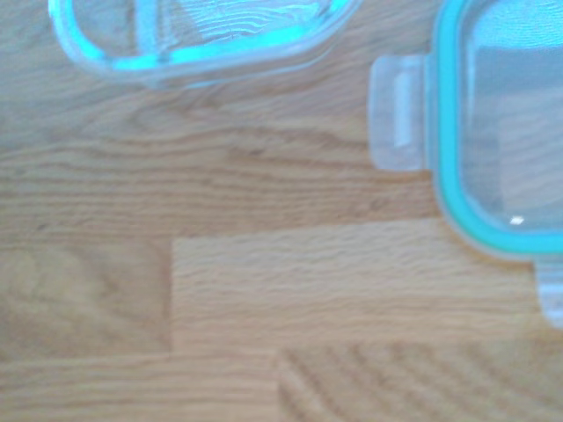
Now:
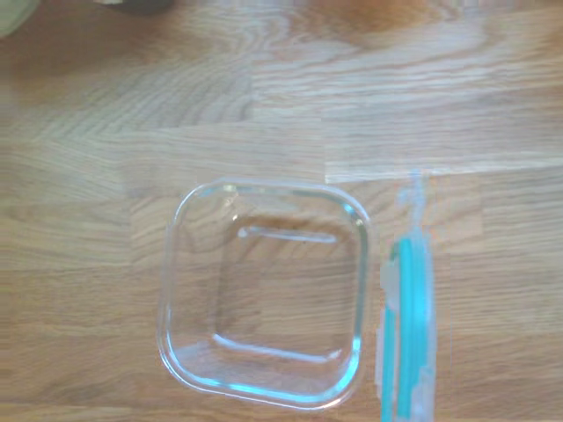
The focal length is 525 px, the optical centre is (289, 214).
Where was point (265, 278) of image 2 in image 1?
out of view
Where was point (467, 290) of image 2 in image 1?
out of view
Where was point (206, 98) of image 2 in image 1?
out of view
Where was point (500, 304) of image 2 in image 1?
out of view
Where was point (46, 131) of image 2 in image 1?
out of view
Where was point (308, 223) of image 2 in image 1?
out of view
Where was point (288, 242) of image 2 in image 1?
out of view
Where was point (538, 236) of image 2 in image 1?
out of view
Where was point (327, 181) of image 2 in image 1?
out of view
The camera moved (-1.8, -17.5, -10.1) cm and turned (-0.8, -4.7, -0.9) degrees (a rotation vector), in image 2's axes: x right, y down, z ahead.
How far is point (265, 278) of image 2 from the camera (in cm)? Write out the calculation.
In image 1: out of view, so can't triangulate
Depth by eye: about 36.7 cm
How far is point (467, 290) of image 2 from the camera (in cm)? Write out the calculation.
In image 1: out of view, so can't triangulate
Depth by eye: about 33.5 cm
